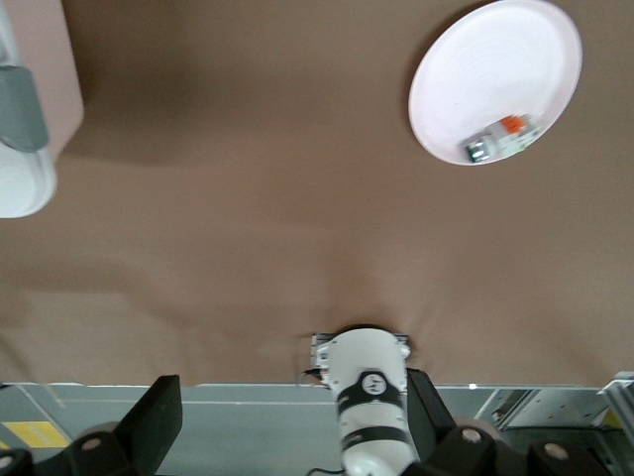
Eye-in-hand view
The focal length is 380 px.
- the white plate located at (507, 59) relative to gripper: 22.3 cm to the right, then 22.8 cm up, then 28.4 cm forward.
